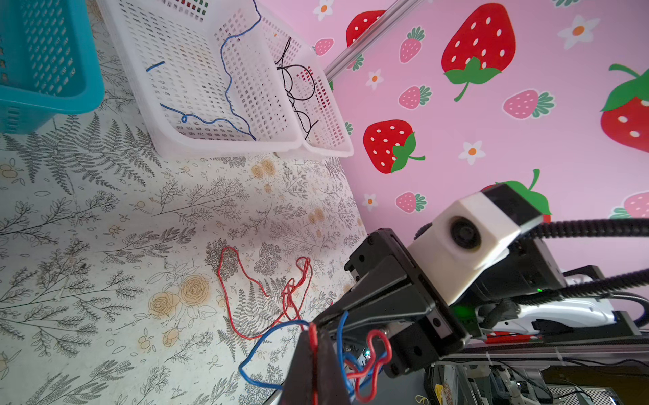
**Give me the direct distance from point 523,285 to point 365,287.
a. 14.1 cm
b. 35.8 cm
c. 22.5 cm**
a

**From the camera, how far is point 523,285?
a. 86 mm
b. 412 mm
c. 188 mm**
c

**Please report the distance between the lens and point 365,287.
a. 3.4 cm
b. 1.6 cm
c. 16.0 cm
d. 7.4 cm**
c

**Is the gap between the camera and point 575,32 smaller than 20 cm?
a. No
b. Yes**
a

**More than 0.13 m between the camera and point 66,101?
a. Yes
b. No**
a

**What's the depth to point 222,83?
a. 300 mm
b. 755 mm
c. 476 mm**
c

